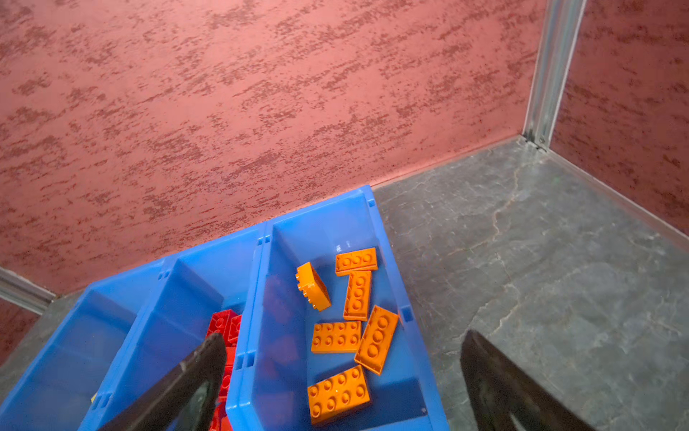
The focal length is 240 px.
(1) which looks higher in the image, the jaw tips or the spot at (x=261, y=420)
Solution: the jaw tips
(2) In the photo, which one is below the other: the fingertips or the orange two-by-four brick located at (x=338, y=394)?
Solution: the orange two-by-four brick located at (x=338, y=394)
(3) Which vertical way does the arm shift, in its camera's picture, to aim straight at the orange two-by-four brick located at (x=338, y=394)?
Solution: down
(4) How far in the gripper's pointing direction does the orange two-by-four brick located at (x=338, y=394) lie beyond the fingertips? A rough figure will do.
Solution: 83 mm
